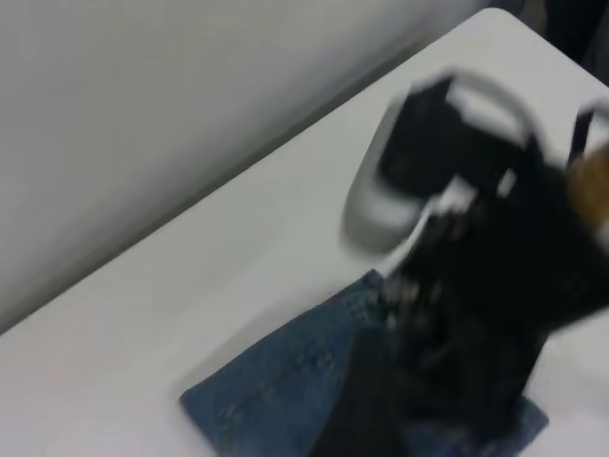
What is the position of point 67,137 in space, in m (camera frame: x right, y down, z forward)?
(-0.167, -0.067, 0.402)

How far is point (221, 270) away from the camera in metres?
0.49

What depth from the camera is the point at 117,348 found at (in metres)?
0.45

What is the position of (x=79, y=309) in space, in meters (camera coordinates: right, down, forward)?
(-0.184, 0.059, 0.466)

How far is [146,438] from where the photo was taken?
0.42m

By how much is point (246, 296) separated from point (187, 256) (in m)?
0.06

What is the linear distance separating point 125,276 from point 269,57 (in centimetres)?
22.1

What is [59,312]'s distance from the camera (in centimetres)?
46.4

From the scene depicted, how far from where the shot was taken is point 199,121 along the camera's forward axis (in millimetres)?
491

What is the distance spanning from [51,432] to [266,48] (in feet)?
1.11

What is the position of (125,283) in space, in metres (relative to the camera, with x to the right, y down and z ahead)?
(-0.153, 0.039, 0.481)

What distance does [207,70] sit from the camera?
45.4 centimetres

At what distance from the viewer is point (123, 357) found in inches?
17.66

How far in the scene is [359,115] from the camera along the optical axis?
0.60 metres

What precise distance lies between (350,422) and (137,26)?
1.150ft

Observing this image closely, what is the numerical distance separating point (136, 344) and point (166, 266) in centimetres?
7.1

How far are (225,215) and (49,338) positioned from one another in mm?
172

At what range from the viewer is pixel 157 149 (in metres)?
0.48
